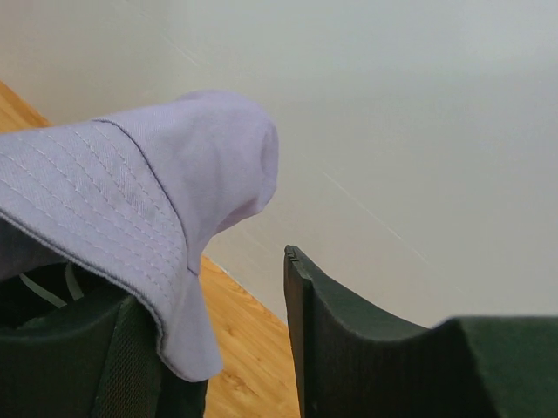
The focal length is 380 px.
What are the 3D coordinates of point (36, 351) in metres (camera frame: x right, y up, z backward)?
(-0.032, -0.019, -0.047)

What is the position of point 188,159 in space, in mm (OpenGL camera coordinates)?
(-36, 19, -145)

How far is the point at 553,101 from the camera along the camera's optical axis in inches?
15.98

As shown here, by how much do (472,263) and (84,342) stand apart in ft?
1.698

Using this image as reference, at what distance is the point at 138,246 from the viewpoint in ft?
0.371

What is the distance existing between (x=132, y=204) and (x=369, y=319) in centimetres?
8.1

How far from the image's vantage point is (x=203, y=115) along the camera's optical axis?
15.8cm

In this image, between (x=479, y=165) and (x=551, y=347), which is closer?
(x=551, y=347)

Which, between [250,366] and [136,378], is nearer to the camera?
[136,378]

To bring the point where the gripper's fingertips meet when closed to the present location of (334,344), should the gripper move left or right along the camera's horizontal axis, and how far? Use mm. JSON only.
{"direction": "right", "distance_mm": 29}

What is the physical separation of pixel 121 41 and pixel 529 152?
516 mm

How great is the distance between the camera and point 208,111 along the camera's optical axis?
16.1 centimetres

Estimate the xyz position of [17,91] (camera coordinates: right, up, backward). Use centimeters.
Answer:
(-42.1, 18.9, -56.2)

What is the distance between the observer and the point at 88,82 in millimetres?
524

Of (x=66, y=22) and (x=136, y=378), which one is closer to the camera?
(x=136, y=378)

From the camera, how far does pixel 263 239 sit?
0.559 metres

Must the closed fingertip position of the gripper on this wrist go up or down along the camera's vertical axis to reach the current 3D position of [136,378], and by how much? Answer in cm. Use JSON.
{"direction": "down", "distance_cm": 2.4}

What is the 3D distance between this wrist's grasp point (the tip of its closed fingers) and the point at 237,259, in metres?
0.443

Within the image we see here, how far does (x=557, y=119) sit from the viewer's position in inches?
16.21

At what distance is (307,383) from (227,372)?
0.424 meters

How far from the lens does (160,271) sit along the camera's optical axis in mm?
115

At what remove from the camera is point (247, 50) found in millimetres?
455

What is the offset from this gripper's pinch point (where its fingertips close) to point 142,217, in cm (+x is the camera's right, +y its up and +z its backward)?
(-2.6, 1.6, 2.7)

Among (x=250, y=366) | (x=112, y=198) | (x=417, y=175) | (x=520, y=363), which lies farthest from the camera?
(x=250, y=366)

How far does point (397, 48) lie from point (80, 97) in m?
0.443

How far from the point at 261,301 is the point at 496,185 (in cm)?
36.3

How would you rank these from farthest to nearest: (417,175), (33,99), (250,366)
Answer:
1. (33,99)
2. (250,366)
3. (417,175)
